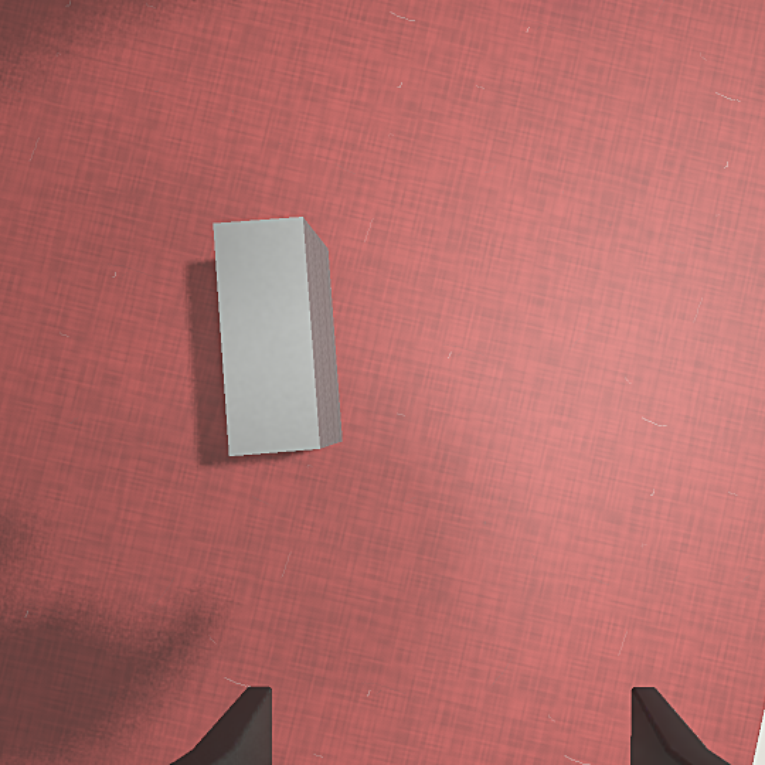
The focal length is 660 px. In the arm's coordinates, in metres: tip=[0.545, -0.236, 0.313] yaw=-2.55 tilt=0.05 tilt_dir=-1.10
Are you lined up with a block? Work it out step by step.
Block: pixel (276, 336)
Spot straight below the gripper: (451, 495)
Offset right in the picture ≈ -0.086 m
Offset up in the picture ≈ 0.087 m
Picture right, in the arm's axes = (cos(yaw), sin(yaw)) = (cos(-2.55), sin(-2.55)) = (-0.830, -0.558)
Picture up, in the arm's axes = (-sin(yaw), cos(yaw)) = (0.558, -0.830)
Move = offset right × picture right + offset up × picture up = -0.086 × (-0.830, -0.558) + 0.087 × (0.558, -0.830) = (0.120, -0.024) m
Goal = tip + move = (0.545, -0.236) + (0.120, -0.024) = (0.665, -0.260) m
Distance to move = √(0.120² + (-0.024)²) = 0.122 m
Lined up (within 0.02 m)? 0.122 ≥ 0.02, so no
